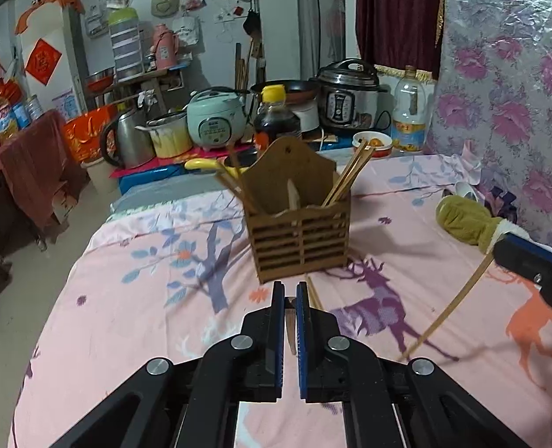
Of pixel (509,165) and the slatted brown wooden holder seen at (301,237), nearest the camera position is the slatted brown wooden holder seen at (301,237).
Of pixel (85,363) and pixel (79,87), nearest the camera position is pixel (85,363).
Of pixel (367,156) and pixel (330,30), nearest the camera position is pixel (367,156).
